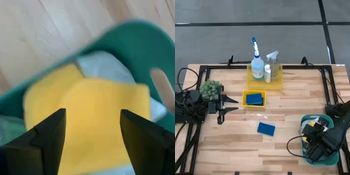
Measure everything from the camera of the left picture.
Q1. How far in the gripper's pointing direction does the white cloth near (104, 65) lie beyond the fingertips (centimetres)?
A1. approx. 7.9 cm

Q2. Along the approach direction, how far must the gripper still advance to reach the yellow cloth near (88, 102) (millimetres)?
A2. approx. 50 mm

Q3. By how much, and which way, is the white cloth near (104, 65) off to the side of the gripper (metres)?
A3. right: 0.018 m

